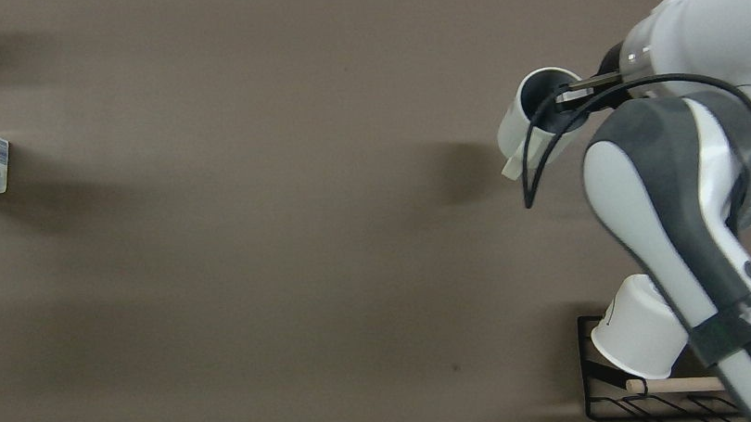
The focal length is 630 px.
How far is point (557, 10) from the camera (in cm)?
88.8
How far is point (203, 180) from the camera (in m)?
0.86
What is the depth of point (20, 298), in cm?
83.9
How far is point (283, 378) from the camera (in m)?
0.84
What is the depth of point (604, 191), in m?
0.42
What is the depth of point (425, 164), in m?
0.86
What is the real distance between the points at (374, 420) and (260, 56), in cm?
51.3
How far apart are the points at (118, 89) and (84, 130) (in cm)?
7.2
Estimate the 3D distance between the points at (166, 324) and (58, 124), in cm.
31.0
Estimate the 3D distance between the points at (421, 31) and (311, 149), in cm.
22.5
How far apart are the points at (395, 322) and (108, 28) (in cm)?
56.4
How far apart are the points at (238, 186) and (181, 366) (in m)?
0.25
